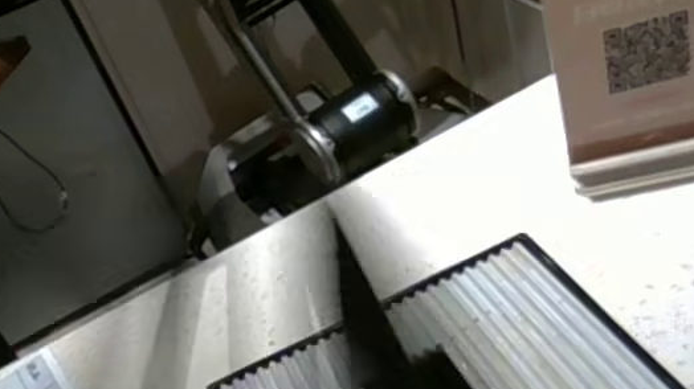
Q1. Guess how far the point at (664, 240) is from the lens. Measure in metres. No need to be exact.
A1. The point at (664, 240) sits about 0.52 metres away.

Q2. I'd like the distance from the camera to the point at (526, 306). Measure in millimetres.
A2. It's about 309 millimetres away.

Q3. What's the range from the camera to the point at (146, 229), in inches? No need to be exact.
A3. It's 81 inches away.

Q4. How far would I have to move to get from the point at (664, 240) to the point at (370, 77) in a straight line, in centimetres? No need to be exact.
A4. approx 94 centimetres

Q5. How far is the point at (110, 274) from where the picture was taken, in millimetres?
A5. Maybe 2070 millimetres.

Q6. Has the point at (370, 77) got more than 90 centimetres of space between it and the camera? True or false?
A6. true

